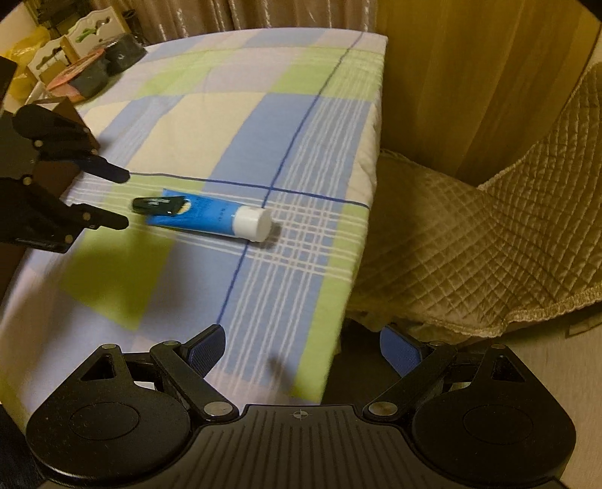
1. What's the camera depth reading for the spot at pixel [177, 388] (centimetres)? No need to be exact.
7cm
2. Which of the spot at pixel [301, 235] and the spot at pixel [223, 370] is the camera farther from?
The spot at pixel [301, 235]
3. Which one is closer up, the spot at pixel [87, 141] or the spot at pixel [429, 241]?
The spot at pixel [87, 141]
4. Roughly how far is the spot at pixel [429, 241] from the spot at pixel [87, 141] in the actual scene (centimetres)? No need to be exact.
62cm
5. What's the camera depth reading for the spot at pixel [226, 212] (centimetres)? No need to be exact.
23cm
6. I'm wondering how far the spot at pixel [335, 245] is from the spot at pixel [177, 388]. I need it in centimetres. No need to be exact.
20cm
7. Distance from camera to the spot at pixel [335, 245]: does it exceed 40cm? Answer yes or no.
No
